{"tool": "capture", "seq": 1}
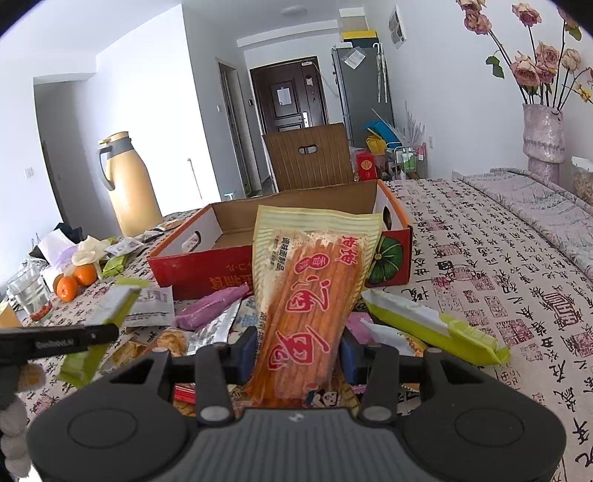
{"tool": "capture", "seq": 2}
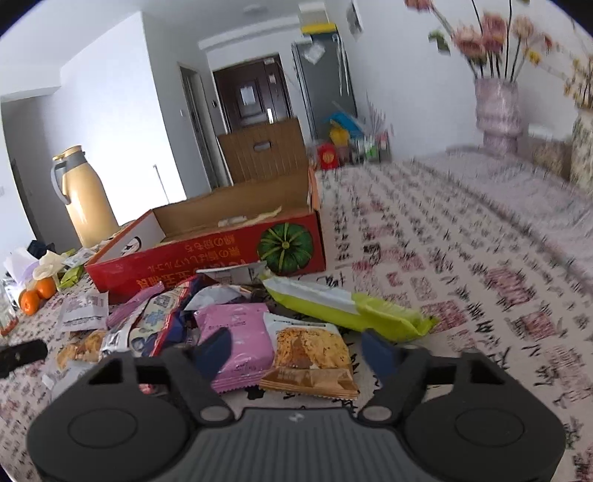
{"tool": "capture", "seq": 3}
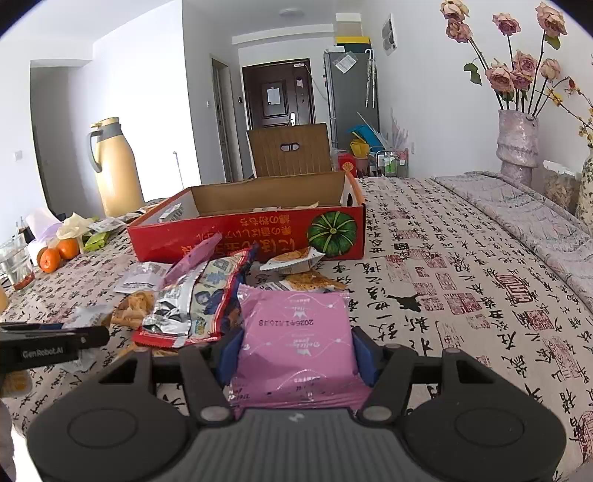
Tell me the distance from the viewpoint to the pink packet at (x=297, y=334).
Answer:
Somewhere near 12.8 centimeters.
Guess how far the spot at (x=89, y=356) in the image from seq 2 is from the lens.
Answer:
20.4 centimeters, roughly.
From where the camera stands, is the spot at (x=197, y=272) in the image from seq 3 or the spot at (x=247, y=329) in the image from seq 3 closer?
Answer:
The spot at (x=247, y=329) in the image from seq 3 is the nearer one.
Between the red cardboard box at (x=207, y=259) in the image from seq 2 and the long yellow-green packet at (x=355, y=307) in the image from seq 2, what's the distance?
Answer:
Best guess: 17.5 centimeters.
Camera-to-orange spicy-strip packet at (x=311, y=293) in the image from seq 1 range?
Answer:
Roughly 14.5 centimeters.
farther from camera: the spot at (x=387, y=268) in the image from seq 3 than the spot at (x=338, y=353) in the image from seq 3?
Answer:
Yes
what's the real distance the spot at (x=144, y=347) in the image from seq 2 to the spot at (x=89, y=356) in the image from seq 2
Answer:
The distance is about 8.8 centimeters.
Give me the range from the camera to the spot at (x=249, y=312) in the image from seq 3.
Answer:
It's roughly 14.4 centimeters from the lens.
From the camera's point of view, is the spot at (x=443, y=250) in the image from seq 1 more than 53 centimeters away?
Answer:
No
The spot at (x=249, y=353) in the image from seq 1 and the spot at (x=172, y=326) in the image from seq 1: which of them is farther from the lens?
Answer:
That's the spot at (x=172, y=326) in the image from seq 1.
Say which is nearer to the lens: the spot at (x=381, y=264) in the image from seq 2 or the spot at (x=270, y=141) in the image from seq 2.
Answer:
The spot at (x=381, y=264) in the image from seq 2 is nearer.
